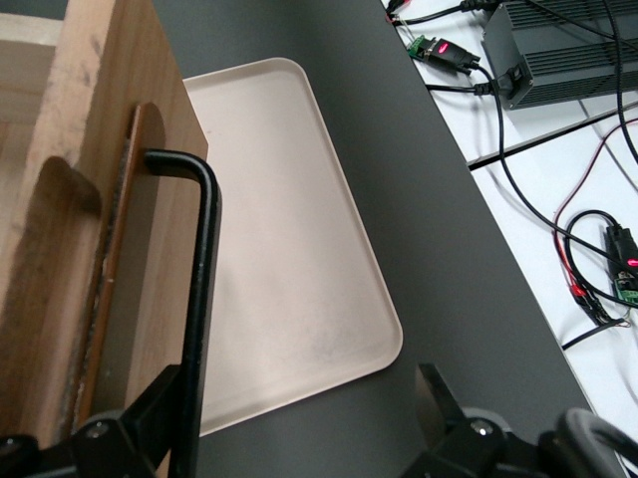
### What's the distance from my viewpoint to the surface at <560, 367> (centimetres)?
41.7 cm from the camera.

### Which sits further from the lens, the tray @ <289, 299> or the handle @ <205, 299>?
Looks like the tray.

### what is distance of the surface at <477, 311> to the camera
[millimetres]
426 mm or so.

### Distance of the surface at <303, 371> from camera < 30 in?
Yes.

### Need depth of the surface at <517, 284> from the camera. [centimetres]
About 43.7 cm.

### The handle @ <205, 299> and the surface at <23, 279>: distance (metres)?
roughly 0.053 m

